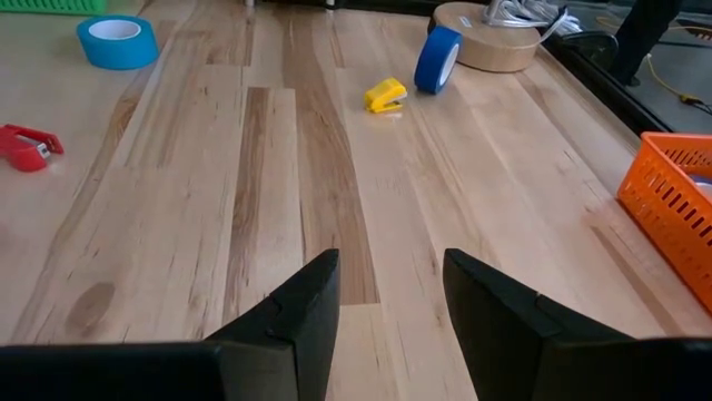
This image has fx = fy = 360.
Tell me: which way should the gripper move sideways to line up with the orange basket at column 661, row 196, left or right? right
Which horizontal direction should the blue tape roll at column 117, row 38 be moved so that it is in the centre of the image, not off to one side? right
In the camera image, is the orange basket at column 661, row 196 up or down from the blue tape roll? down
